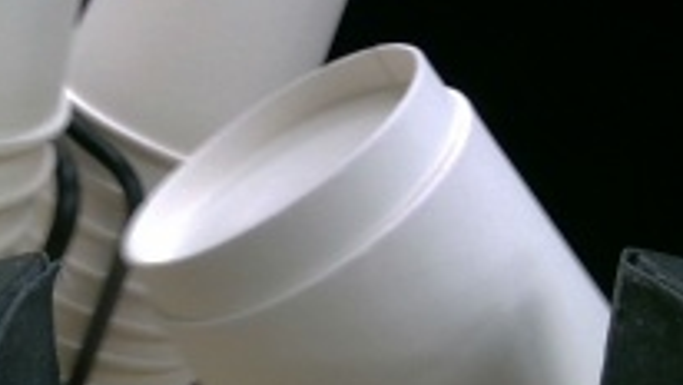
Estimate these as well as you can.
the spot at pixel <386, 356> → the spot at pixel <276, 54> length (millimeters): 131
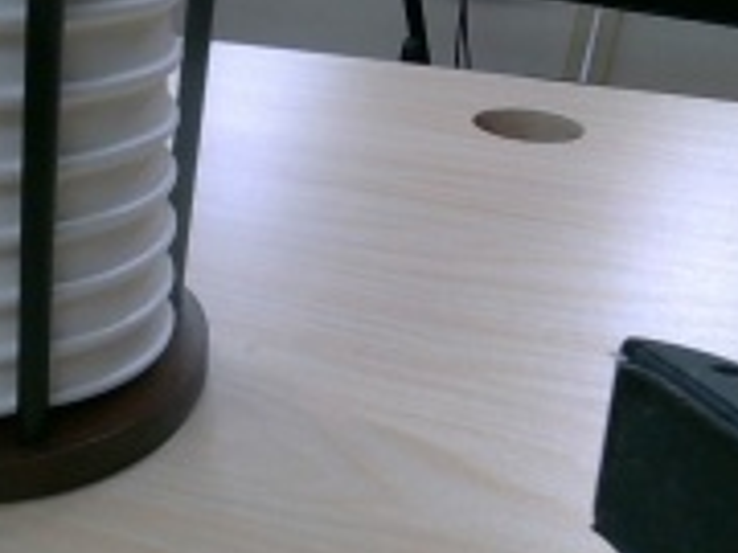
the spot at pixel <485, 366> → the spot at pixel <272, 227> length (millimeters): 102
